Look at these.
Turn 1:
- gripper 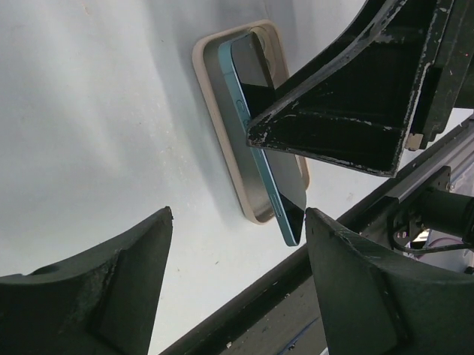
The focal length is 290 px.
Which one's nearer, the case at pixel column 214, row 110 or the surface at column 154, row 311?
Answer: the surface at column 154, row 311
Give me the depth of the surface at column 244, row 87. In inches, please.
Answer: 6.6 in
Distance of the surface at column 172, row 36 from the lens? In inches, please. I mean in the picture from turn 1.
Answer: 7.4 in
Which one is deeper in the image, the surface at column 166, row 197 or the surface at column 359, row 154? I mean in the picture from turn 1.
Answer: the surface at column 166, row 197
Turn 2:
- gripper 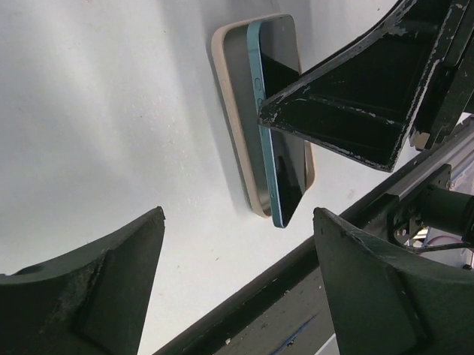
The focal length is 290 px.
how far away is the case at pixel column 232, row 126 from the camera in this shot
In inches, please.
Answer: 8.5 in
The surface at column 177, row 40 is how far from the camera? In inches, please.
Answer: 7.3 in
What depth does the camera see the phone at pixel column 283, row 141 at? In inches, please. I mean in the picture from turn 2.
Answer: 8.5 in
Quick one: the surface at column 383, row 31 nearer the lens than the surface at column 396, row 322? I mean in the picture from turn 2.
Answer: no
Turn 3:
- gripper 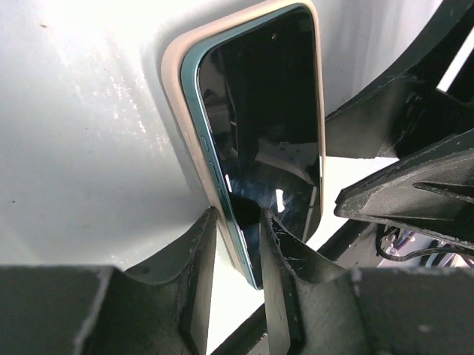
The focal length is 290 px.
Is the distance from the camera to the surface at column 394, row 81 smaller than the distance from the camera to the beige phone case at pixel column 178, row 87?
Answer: no
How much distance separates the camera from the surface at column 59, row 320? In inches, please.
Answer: 1.2 in
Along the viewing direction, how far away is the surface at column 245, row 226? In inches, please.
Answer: 5.7 in
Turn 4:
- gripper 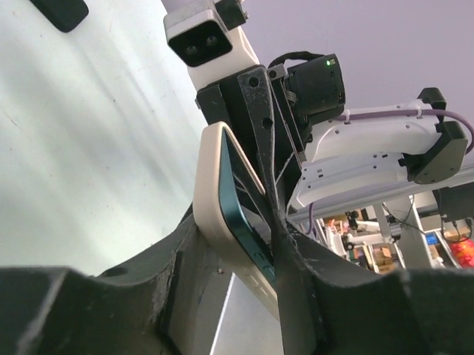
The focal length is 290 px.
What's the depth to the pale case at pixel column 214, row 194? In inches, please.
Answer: 4.7 in
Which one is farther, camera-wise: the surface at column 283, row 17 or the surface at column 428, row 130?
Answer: the surface at column 283, row 17
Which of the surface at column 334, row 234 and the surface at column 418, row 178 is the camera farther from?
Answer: the surface at column 334, row 234
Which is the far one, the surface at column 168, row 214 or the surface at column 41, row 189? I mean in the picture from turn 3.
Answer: the surface at column 168, row 214
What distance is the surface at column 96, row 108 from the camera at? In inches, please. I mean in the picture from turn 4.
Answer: 15.1 in
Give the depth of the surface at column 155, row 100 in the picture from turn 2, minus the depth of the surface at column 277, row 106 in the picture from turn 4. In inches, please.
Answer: -2.2 in
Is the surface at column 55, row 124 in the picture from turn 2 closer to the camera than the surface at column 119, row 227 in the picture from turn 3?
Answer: no
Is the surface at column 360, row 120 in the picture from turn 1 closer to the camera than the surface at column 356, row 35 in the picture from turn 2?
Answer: yes
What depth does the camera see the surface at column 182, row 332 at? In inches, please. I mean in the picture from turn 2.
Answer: 9.2 in
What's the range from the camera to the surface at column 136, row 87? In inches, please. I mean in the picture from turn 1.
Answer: 7.1 in
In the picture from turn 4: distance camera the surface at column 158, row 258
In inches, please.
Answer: 3.3 in
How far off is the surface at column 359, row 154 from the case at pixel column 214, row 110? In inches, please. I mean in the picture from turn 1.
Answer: 4.3 in
